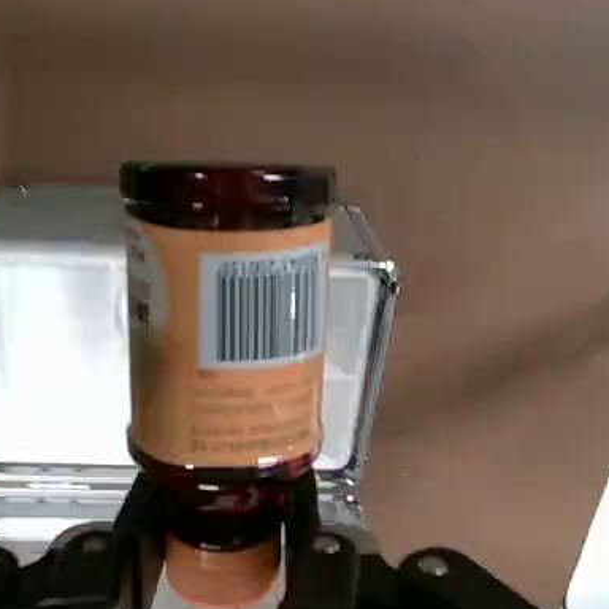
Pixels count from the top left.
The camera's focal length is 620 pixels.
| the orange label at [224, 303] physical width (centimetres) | 3.8 |
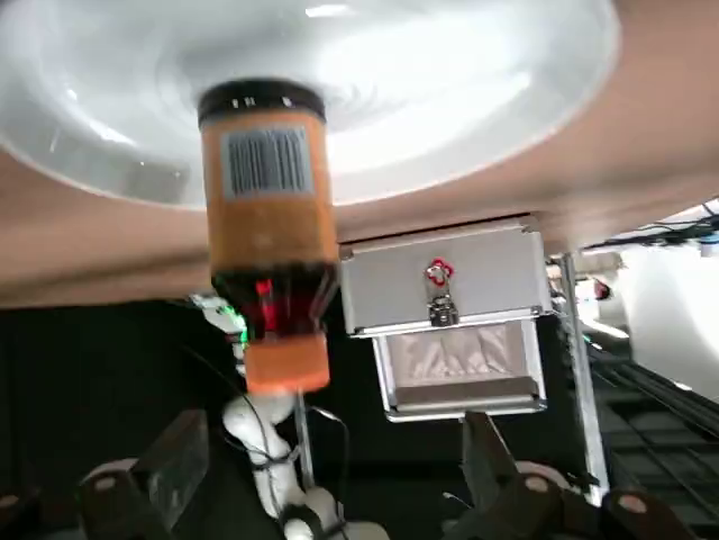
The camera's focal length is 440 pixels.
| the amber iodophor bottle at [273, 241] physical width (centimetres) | 4.1 |
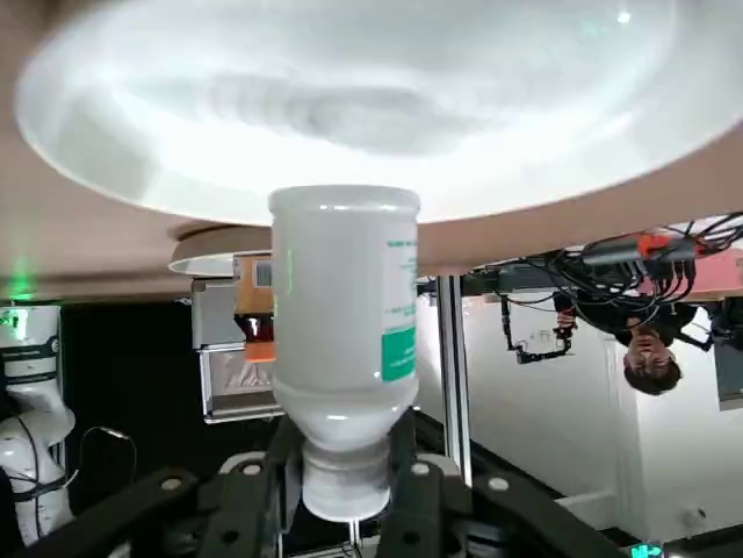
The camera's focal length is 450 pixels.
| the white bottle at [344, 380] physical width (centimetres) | 3.9 |
